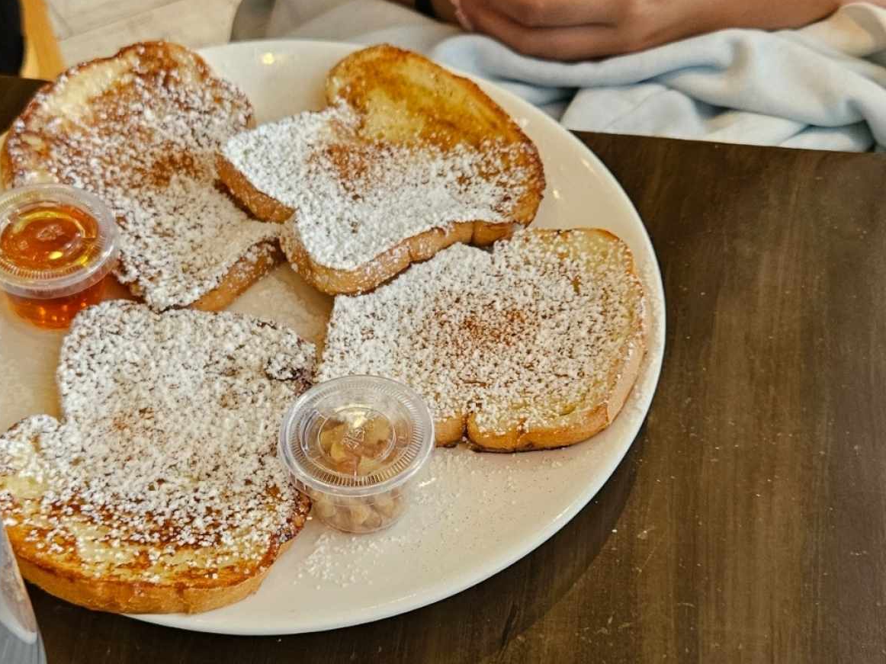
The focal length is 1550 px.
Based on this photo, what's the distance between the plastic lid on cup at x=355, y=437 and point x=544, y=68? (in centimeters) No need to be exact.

about 26cm

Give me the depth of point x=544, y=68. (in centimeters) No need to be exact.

about 78cm

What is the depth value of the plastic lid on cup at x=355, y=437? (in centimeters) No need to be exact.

about 61cm

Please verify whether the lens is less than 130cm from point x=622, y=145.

yes

